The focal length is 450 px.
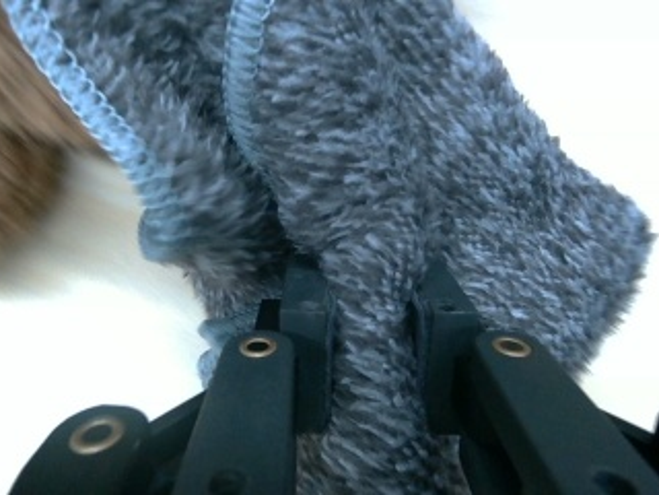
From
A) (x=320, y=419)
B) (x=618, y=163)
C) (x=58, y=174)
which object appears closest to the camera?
(x=320, y=419)

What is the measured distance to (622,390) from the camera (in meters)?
0.16

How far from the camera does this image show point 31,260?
0.15 m

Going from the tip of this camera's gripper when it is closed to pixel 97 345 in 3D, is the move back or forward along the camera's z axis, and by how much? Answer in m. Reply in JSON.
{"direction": "forward", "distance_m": 0.033}

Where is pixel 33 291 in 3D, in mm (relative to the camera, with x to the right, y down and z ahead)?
(-100, 15, 148)

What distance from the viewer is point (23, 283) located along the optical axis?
149 mm

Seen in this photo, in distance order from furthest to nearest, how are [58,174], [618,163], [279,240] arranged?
[618,163], [58,174], [279,240]

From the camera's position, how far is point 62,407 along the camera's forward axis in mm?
139

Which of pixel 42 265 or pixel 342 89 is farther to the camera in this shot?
pixel 42 265

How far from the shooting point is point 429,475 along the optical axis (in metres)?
0.08

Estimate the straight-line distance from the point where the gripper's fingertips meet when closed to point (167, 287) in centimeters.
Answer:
7.4

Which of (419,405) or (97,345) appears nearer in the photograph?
(419,405)

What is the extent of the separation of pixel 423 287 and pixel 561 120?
0.14 metres

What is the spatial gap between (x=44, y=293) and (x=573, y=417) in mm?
157

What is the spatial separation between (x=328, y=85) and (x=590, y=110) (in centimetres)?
15.5

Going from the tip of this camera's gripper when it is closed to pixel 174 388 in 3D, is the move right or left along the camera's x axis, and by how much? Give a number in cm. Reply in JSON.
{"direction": "left", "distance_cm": 5.7}

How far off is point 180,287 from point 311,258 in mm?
78

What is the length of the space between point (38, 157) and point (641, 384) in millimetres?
208

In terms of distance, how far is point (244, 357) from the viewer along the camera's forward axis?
0.07 meters

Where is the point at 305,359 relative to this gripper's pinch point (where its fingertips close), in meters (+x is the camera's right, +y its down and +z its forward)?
(-0.010, 0.013, -0.035)

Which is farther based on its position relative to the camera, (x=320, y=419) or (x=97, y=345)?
(x=97, y=345)

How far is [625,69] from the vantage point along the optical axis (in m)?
0.20

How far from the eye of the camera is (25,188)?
0.13 meters

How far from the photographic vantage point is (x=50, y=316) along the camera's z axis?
0.15 metres

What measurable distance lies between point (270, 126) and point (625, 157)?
0.551 feet

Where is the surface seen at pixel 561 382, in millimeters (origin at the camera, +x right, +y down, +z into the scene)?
(33, 19, 64)

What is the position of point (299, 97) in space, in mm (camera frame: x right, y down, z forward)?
(-6, -28, 84)
